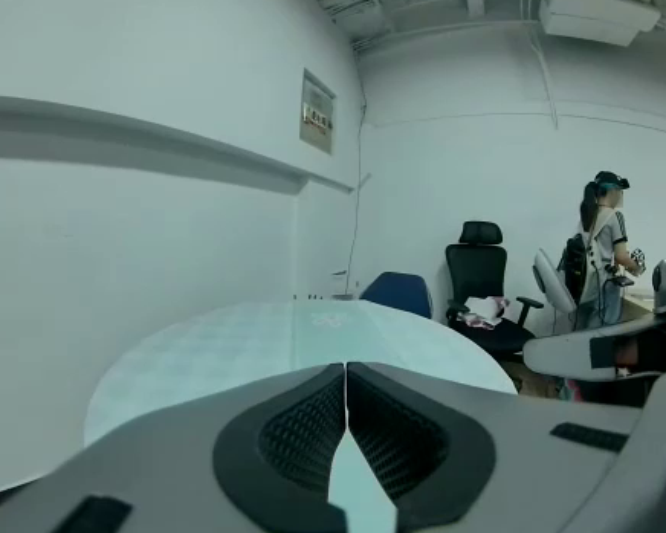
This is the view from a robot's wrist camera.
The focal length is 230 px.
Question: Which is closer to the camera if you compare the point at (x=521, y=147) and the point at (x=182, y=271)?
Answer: The point at (x=182, y=271)

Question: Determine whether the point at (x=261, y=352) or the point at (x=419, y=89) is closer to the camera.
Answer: The point at (x=261, y=352)

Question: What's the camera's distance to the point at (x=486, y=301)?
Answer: 1.45 m

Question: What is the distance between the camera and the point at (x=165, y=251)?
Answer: 0.87 m

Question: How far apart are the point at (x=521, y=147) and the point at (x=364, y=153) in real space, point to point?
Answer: 1.32 m

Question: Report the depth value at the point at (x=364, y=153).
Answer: 1.95 m

